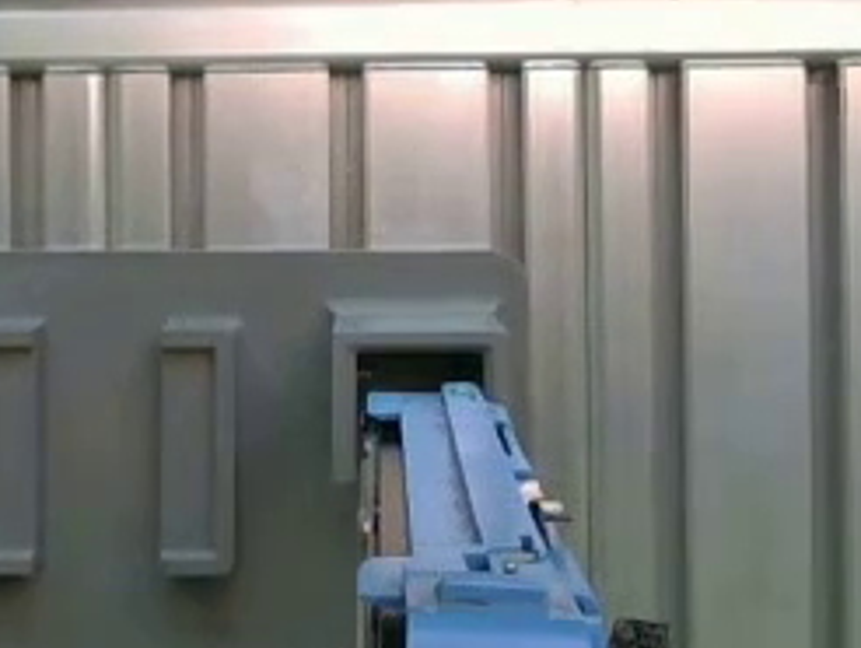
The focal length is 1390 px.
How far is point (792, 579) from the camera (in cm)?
34.4
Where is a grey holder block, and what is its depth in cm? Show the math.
Position in the image: (194, 345)
Endpoints: (197, 320), (197, 576)
Apparent size = 576 - 320 = 256 px
Actual size ≈ 6.0 cm
Distance = focal length · actual size / apparent size = 1390 · 6.0 / 256 = 32.6 cm
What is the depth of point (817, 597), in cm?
34.5
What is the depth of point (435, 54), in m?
0.346
